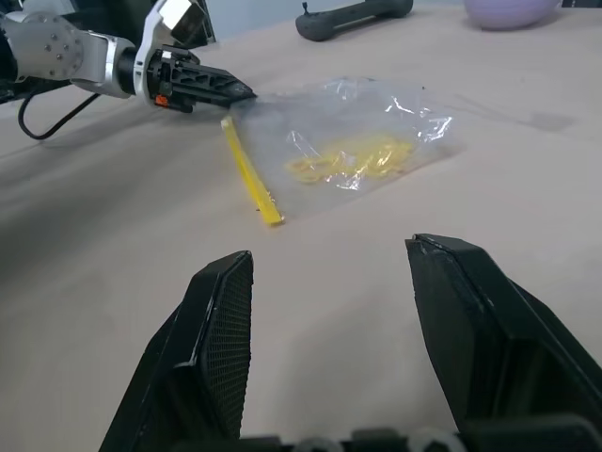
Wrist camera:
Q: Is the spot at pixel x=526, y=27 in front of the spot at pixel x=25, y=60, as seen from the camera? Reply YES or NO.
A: NO
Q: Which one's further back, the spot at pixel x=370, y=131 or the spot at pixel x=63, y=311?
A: The spot at pixel x=370, y=131
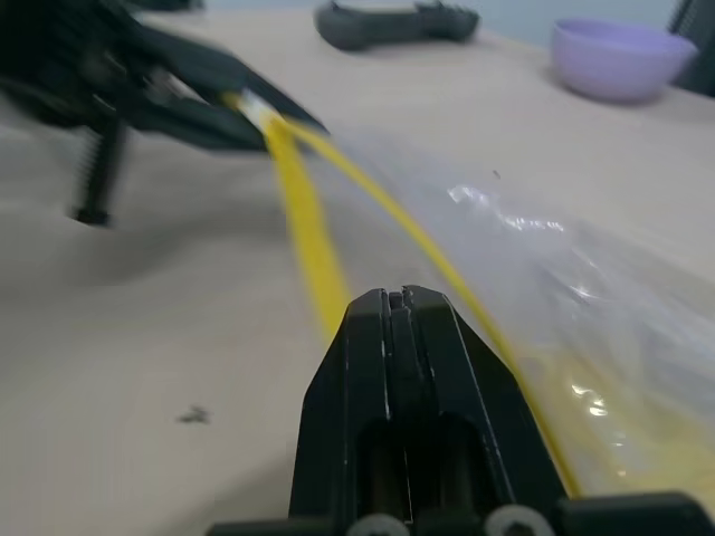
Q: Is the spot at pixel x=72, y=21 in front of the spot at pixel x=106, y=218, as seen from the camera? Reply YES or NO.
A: YES
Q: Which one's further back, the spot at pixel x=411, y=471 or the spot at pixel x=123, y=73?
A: The spot at pixel x=123, y=73
